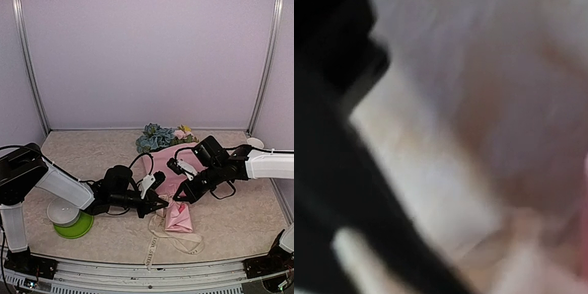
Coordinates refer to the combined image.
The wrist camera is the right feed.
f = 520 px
Input: Is it more than 10 centimeters from the camera to the spot at [558, 186]?
[1] No
[2] Yes
Output: 2
Input: Out of the spot at [344, 134] and the spot at [385, 99], which is closer in?
[1] the spot at [385, 99]
[2] the spot at [344, 134]
Output: 2
Input: What distance separates the spot at [452, 133] from the spot at [344, 134]?
[1] 4.2 centimeters
[2] 11.8 centimeters
[3] 7.1 centimeters
[4] 2.5 centimeters
Output: 2
Input: Distance between the spot at [558, 186] and the spot at [532, 102] please
[1] 1.8 centimeters
[2] 2.5 centimeters
[3] 3.6 centimeters
[4] 1.3 centimeters
Output: 3
